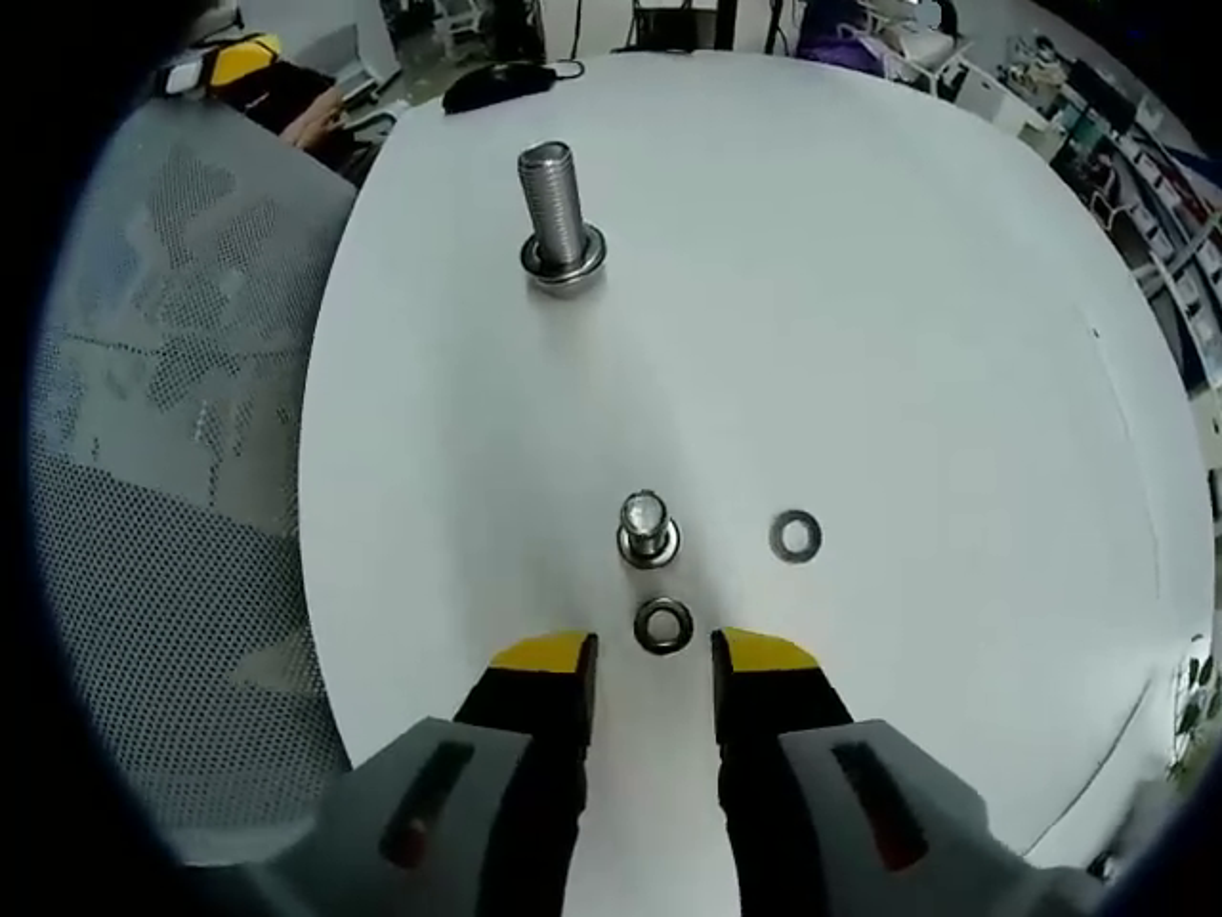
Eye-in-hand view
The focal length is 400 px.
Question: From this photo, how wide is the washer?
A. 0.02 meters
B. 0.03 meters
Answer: A

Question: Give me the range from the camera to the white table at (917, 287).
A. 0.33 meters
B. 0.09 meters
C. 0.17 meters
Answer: C

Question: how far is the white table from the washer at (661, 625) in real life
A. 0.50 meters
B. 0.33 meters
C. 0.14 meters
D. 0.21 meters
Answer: D

